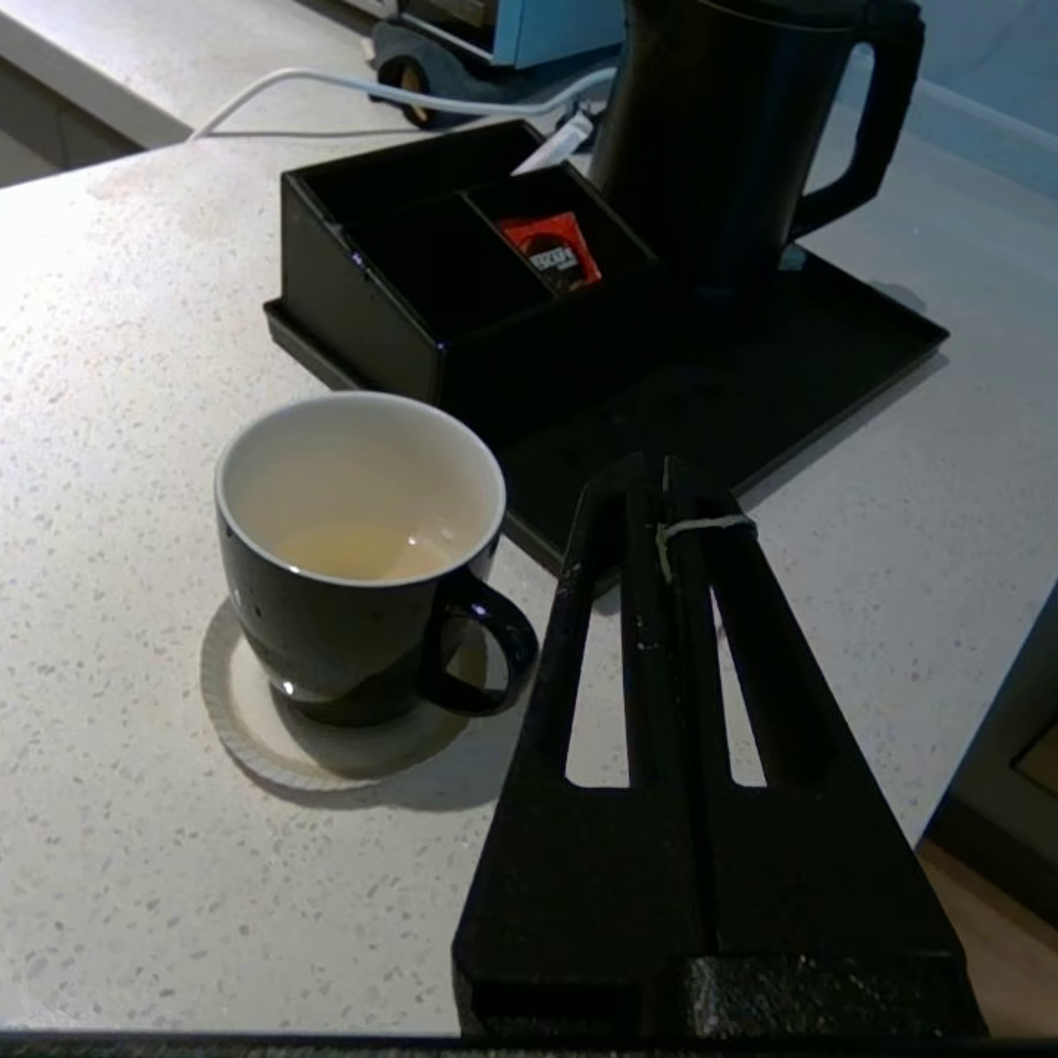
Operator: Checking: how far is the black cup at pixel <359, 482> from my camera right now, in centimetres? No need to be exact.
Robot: 33 centimetres
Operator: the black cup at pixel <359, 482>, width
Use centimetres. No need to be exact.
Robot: 8 centimetres
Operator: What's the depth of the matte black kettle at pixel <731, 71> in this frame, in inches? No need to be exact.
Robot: 19 inches
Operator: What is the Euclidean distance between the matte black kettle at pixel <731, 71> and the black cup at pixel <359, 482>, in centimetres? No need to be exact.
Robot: 30 centimetres
